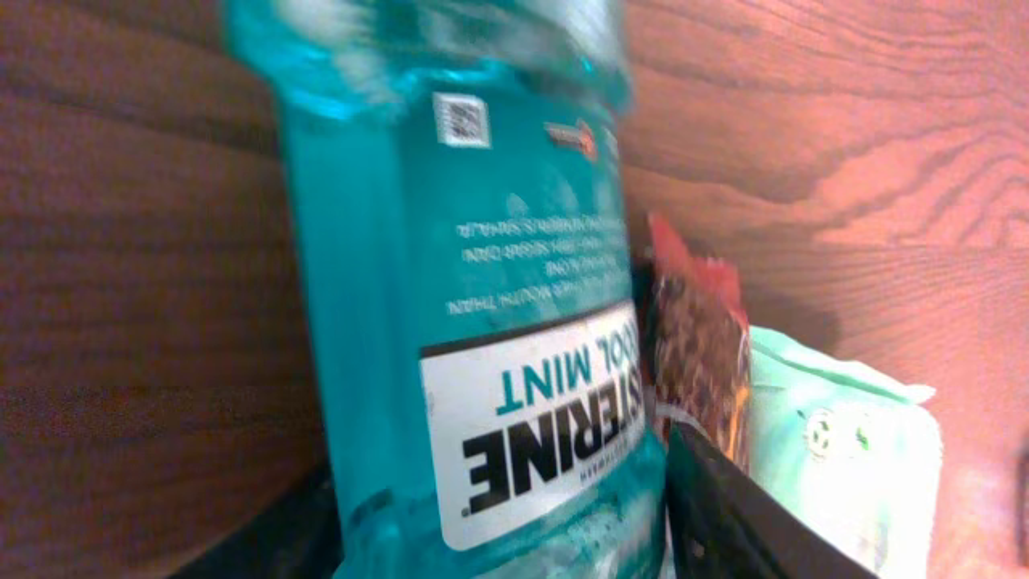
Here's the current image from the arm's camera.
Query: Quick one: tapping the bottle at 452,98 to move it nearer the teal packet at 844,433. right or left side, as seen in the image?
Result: left
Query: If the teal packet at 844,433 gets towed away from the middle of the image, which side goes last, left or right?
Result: left
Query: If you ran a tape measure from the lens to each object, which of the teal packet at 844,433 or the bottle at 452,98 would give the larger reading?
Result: the teal packet
